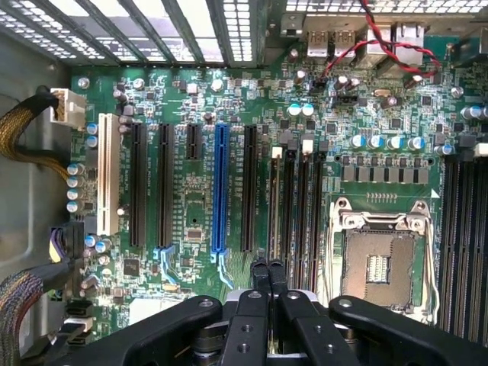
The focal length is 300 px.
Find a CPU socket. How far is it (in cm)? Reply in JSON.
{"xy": [379, 263], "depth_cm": 21.7}
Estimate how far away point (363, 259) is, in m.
0.22
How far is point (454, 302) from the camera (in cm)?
21.6
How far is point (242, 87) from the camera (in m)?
0.22
